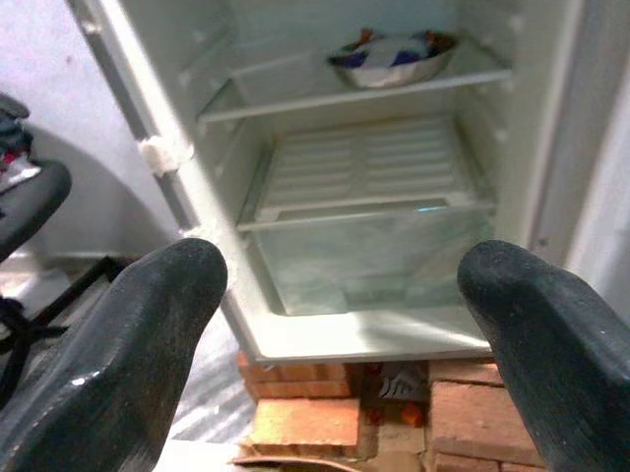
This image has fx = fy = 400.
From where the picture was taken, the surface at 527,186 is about 44.1 centimetres away.
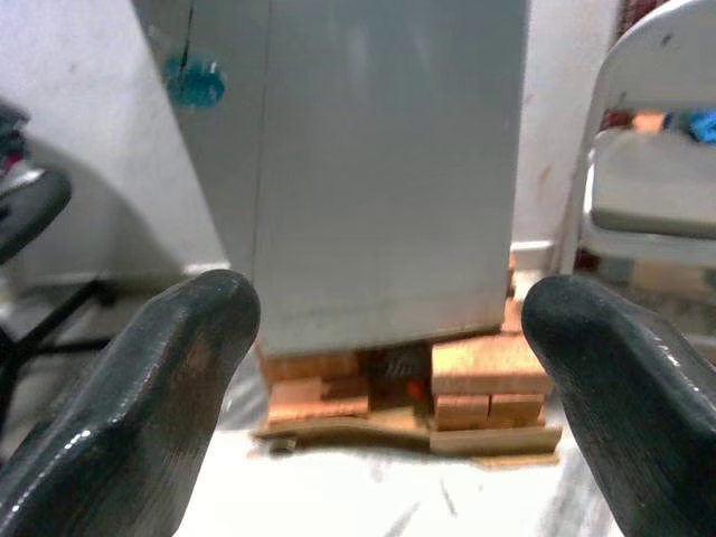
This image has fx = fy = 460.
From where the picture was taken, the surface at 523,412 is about 83.4 centimetres away.
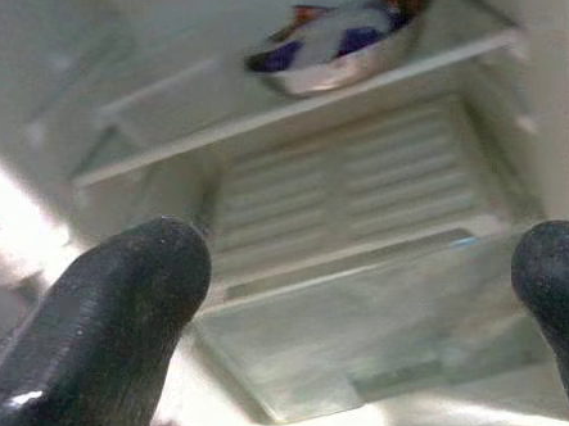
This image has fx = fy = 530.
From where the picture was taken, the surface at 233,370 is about 60.2 centimetres away.
